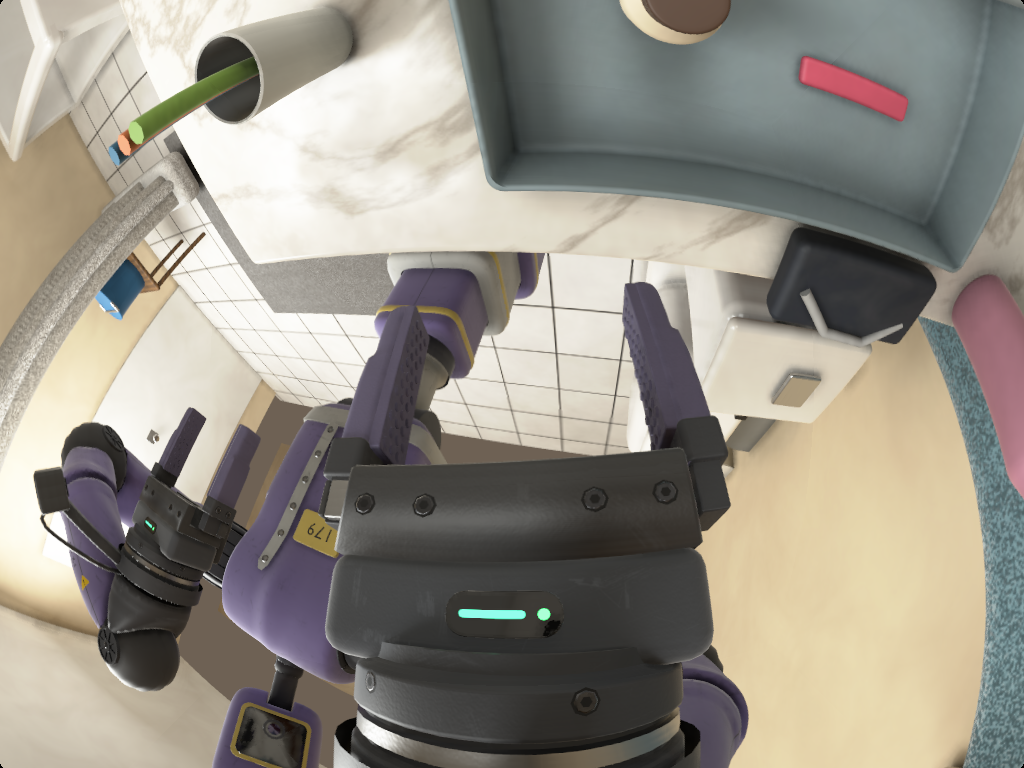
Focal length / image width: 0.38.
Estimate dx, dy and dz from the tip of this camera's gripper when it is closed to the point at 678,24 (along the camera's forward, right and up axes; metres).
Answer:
(-0.065, 0.041, 0.070)

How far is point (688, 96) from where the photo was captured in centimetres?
14.0

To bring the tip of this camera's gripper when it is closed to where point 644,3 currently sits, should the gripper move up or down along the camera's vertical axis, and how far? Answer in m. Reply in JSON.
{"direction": "up", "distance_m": 0.086}

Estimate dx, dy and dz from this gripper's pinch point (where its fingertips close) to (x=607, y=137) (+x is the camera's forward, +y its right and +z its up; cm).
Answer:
(4.5, 4.8, 10.8)

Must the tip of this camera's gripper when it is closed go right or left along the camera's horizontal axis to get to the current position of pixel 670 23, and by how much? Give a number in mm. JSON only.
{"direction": "right", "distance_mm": 39}

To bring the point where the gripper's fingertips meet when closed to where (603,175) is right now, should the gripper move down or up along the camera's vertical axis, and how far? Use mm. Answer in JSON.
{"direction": "up", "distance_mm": 76}

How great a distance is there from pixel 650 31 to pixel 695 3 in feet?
0.099

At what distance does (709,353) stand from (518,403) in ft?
5.688

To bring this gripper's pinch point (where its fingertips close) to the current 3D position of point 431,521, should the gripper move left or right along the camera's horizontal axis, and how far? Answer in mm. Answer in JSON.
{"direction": "left", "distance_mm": 18}

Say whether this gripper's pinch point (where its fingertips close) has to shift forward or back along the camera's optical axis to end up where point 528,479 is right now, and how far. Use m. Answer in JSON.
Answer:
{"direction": "back", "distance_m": 0.059}

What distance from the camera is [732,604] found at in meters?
1.132

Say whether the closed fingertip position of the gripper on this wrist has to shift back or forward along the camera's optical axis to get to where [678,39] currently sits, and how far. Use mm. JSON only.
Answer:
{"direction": "back", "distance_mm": 48}

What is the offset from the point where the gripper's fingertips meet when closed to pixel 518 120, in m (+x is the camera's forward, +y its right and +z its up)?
(0.048, 0.001, 0.119)

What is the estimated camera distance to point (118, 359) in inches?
62.60

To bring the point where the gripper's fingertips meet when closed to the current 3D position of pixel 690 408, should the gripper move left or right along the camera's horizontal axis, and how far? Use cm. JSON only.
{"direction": "right", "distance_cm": 3.9}

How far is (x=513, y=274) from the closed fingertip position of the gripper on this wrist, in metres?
0.610

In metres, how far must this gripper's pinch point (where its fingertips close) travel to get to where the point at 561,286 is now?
1.354

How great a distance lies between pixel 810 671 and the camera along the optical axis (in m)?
0.530

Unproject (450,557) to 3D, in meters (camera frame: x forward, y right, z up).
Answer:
(0.062, -0.011, -0.030)
